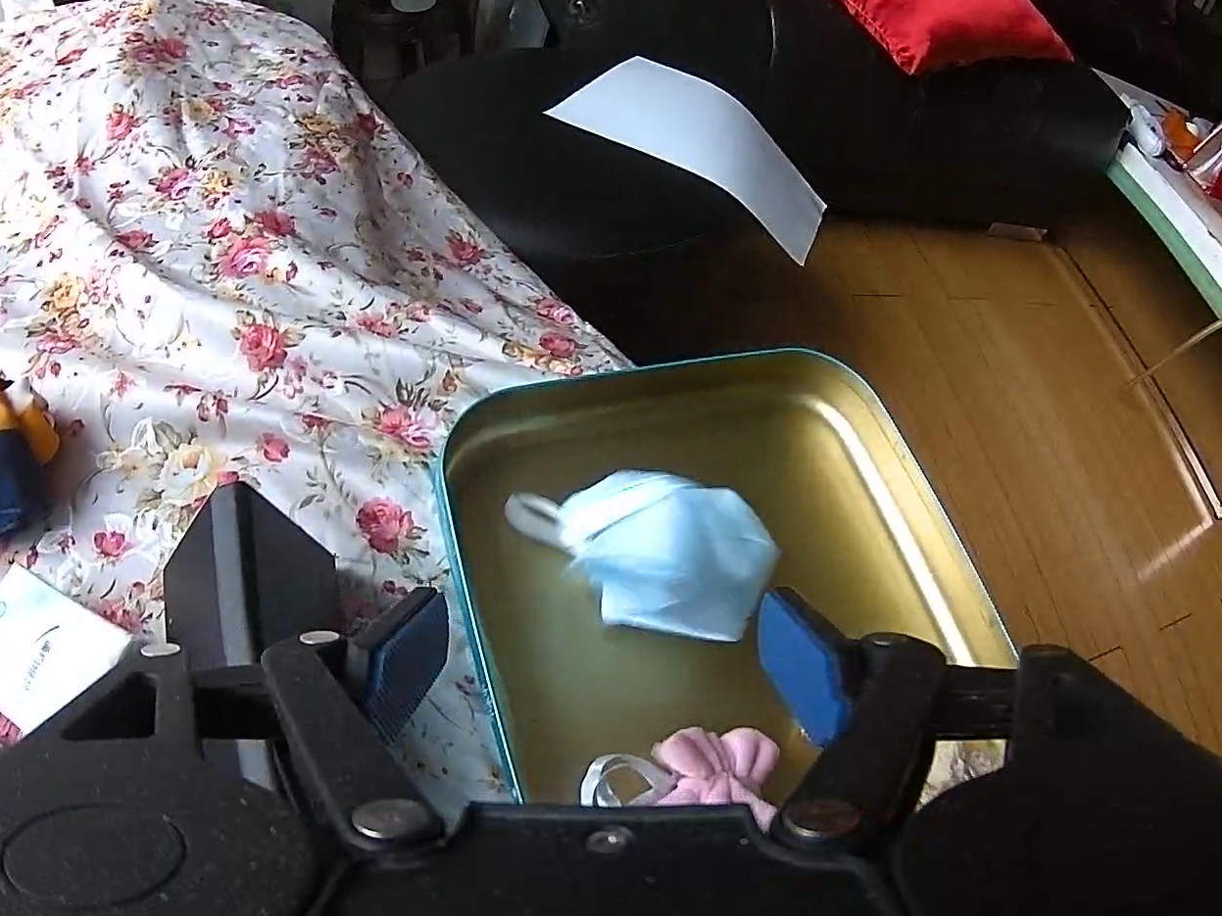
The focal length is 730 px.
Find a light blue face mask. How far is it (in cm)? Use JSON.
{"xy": [676, 555], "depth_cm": 23.7}
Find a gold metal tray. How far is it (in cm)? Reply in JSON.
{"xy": [785, 427], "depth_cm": 32.6}
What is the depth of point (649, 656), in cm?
25.6
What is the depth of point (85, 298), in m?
0.283
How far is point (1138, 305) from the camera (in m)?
1.080
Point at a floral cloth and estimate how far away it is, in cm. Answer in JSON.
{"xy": [148, 207], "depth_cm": 32.8}
